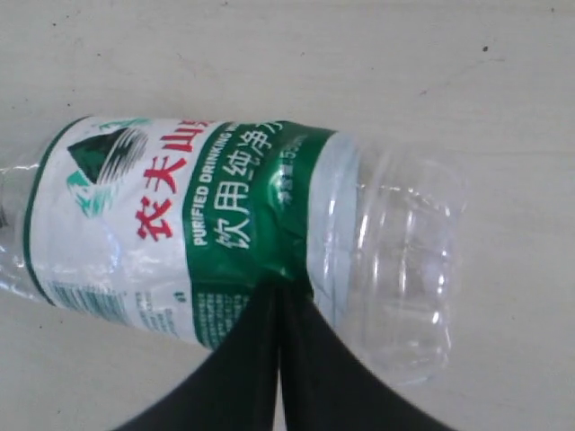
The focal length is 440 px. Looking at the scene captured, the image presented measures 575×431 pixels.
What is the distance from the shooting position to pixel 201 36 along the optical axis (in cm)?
17.1

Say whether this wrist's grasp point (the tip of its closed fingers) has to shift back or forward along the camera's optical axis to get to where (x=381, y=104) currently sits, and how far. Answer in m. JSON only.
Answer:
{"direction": "forward", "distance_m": 0.027}

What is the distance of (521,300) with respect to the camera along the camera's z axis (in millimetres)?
130

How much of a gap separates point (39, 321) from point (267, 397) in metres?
0.166

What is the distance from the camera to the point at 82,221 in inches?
4.92

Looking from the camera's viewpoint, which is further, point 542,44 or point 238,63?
point 238,63

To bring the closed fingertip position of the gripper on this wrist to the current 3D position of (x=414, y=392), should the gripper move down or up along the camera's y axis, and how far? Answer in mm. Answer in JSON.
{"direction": "down", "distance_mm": 30}

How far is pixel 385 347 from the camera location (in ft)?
0.460

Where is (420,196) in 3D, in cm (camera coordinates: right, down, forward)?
(4.2, 0.0, 14.0)

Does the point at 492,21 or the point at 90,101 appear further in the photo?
the point at 90,101

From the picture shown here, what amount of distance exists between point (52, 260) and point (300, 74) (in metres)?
0.099

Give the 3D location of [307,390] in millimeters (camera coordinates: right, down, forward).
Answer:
(3, 30, 70)

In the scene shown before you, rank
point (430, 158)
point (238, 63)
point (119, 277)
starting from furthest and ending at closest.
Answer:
point (238, 63)
point (430, 158)
point (119, 277)

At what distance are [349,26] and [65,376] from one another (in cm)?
18.1

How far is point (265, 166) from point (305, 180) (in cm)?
1.1

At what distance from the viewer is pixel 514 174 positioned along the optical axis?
0.434 ft

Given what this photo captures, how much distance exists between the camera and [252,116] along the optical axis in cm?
16.3

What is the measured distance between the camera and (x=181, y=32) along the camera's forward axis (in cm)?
17.5

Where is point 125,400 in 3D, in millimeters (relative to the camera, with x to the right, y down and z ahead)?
(-64, 81, 178)

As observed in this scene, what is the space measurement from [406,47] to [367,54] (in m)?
0.013

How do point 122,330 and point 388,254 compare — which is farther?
point 122,330

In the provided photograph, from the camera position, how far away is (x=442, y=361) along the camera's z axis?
136mm

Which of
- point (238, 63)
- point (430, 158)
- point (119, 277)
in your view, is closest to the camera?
point (119, 277)

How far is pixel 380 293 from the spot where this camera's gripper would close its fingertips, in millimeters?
35

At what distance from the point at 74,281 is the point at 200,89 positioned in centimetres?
8.4

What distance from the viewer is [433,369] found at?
0.137 meters

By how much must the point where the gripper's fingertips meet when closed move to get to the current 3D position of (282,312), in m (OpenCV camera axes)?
(0.000, -0.006, -0.021)
